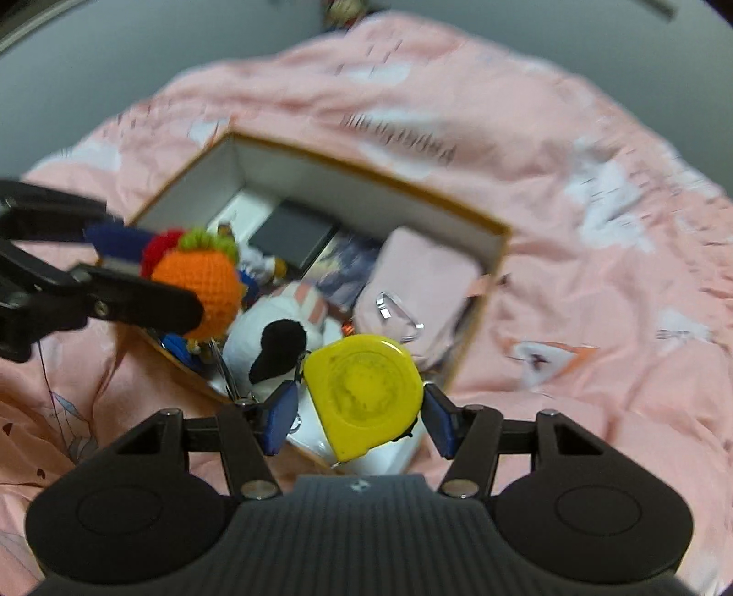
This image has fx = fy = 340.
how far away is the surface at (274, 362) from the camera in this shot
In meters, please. 0.230 m
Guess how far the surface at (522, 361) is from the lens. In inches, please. 11.0 in
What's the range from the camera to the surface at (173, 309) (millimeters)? 119 mm
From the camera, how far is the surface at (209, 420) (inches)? 3.6 in
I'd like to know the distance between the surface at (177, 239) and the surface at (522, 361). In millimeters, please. 278 mm
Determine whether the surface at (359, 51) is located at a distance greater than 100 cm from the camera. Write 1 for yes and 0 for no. 0
